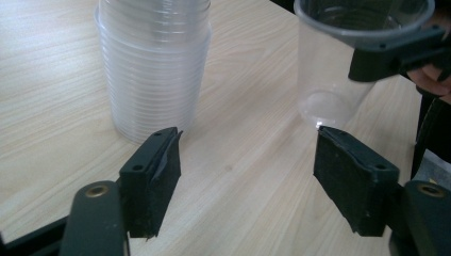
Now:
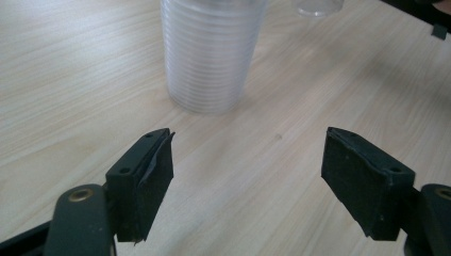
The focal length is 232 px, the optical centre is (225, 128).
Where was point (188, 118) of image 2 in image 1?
[135, 150]
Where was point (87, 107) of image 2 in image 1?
[16, 139]
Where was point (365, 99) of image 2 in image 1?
[314, 127]
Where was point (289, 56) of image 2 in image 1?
[244, 84]
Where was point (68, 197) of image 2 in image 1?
on the gripper
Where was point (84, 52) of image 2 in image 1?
[19, 76]
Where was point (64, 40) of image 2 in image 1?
out of view
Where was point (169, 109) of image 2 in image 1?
[114, 140]
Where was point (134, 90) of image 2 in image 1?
[76, 119]
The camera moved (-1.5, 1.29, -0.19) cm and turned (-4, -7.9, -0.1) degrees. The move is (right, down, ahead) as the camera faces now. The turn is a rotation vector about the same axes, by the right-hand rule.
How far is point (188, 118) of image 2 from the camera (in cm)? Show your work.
In image 1: (135, 150)
Lens distortion: small
With the camera's turn undone = (135, 150) rotated by (4, 7.9, 0.1) degrees = (170, 133)
Disparity in x = 170 - 188 = -18 px
Pixels from centre = 170 - 225 = -55 px
Depth = (focal length * move right - pixels from centre * move ahead) / disparity = (232 * (-1.5) - (-55) * (-0.19)) / (-18) = (-348 - 10.45) / (-18) = -358.45 / (-18) = 19.9 cm
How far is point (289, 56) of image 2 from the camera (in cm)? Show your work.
In image 1: (244, 84)
Lens distortion: small
With the camera's turn undone = (244, 84) rotated by (4, 7.9, 0.1) degrees = (277, 66)
Disparity in x = 277 - 289 = -12 px
Pixels from centre = 277 - 225 = 52 px
Depth = (focal length * move right - pixels from centre * move ahead) / disparity = (232 * (-1.5) - 52 * (-0.19)) / (-12) = (-348 - (-9.88)) / (-12) = -338.12 / (-12) = 28.2 cm
